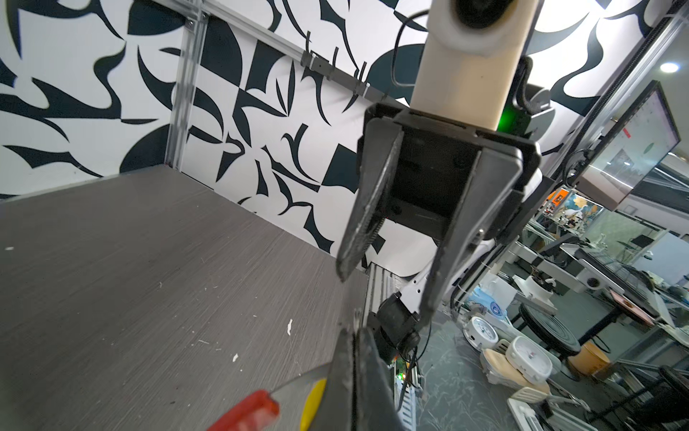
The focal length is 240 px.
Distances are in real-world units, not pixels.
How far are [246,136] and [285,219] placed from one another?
10.69 inches

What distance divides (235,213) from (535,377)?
0.880m

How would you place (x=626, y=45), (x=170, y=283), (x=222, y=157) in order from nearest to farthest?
(x=170, y=283) → (x=626, y=45) → (x=222, y=157)

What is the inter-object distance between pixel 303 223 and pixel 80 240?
495mm

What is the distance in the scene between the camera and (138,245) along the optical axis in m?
0.484

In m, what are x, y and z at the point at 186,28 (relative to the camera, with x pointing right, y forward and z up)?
(-0.451, 0.645, 0.445)

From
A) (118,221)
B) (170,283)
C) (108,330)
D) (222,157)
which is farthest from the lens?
(222,157)

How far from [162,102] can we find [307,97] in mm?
412

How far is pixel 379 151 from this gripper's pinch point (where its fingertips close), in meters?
0.085

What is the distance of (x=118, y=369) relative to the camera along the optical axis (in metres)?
0.323

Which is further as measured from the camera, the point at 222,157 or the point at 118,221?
the point at 222,157

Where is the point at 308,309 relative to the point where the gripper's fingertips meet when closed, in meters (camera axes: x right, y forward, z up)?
(-0.101, 0.450, -0.166)

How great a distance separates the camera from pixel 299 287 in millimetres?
583

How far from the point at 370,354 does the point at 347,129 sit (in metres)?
0.662

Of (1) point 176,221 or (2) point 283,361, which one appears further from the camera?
(1) point 176,221

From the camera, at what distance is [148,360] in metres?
0.343

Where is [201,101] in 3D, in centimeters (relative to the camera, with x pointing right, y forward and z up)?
(-46.2, 73.0, 29.8)

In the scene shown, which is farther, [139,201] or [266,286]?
[139,201]

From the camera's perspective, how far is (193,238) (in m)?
0.560

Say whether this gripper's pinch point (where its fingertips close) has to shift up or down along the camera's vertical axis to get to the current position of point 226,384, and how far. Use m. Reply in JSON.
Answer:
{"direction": "down", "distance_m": 0.200}

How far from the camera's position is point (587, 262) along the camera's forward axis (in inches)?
19.59

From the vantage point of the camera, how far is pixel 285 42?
62.6 cm

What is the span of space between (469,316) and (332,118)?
0.718 metres

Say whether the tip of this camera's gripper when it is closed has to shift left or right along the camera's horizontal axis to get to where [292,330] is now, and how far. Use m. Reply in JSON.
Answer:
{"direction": "left", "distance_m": 0.122}

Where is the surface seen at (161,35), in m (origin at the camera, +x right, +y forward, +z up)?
(-0.479, 0.598, 0.396)

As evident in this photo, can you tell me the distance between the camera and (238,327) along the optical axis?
440mm

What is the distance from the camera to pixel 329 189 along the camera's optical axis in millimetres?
754
